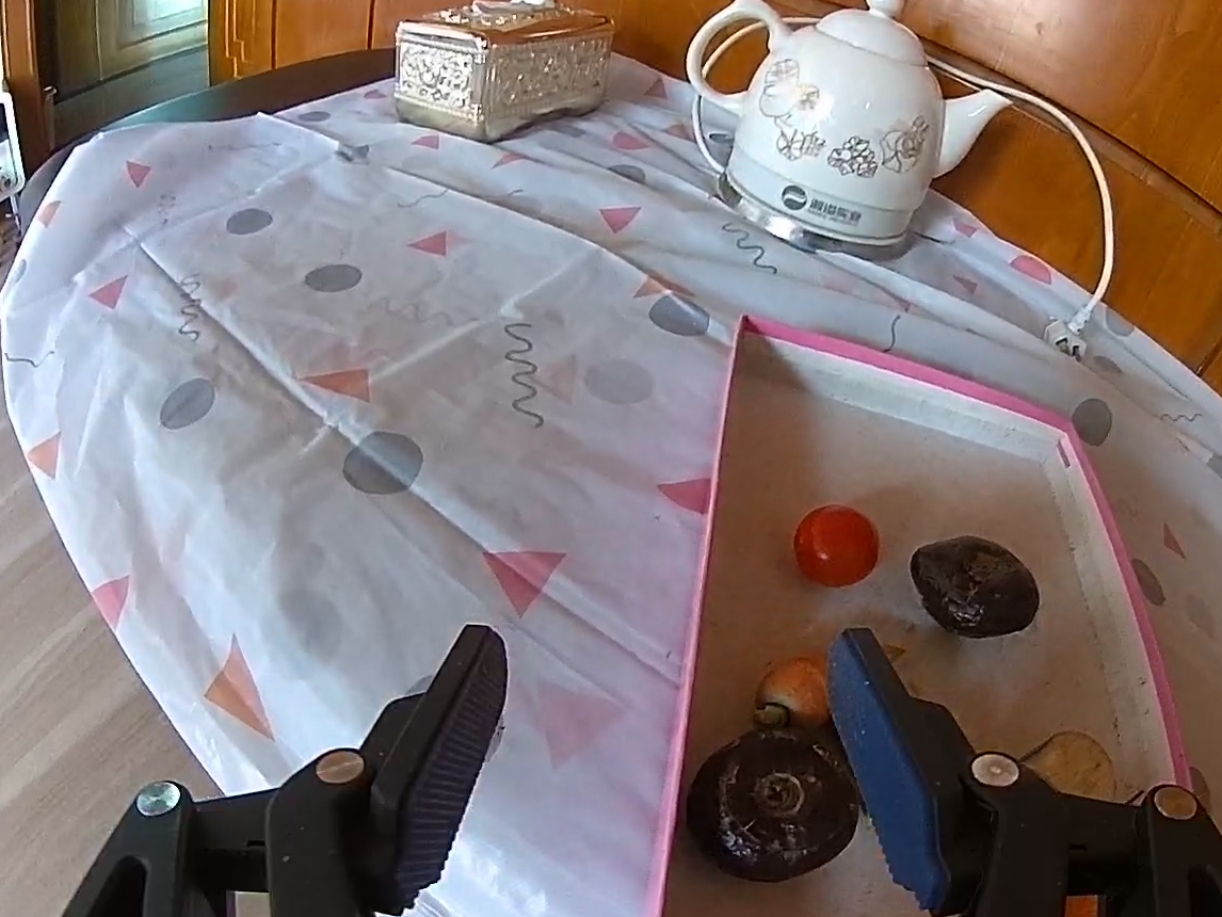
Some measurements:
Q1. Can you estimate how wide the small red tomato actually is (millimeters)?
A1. Approximately 30mm.

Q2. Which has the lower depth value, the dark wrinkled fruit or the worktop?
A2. The nearer one is the dark wrinkled fruit.

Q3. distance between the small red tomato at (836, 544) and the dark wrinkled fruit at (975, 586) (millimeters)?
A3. approx 52mm

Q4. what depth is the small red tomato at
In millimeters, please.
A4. Looks like 212mm.

